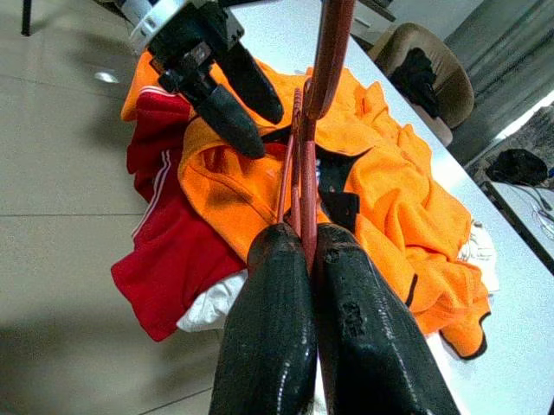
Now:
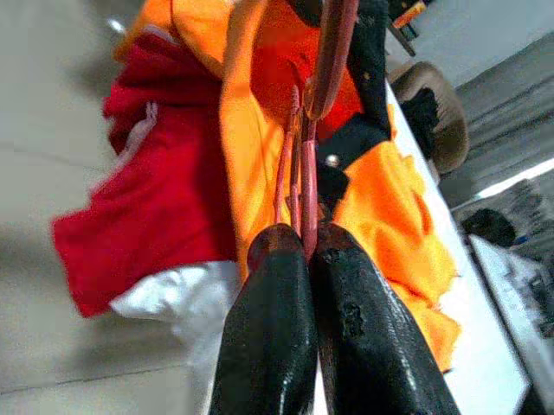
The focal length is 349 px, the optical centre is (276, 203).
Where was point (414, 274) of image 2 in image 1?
[430, 235]
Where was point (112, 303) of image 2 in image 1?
[177, 324]
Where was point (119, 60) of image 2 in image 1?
[126, 120]
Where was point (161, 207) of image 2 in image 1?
[195, 234]
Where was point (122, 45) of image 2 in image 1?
[126, 108]
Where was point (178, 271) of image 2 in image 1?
[223, 283]
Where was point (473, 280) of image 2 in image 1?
[503, 224]
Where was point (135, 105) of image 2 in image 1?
[152, 156]
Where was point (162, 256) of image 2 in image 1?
[206, 274]
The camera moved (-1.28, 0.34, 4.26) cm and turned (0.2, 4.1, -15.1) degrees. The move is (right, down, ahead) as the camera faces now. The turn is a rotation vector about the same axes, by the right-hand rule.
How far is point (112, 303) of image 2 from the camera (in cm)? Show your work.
Same point in image 1: (177, 324)
Lens distortion: small
Without the rotation = (177, 324) rotated by (-0.2, -4.1, 15.1) degrees = (120, 294)
Parallax in y = 294 − 303 = -9 px, too small to triangulate
Depth by eye ≈ 29.5 cm
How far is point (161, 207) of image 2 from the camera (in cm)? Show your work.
Same point in image 1: (195, 234)
Lens distortion: small
Without the rotation = (195, 234) rotated by (-0.2, -4.1, 15.1) degrees = (163, 210)
Parallax in y = 210 − 207 = 3 px, too small to triangulate
Depth by eye ≈ 26.6 cm
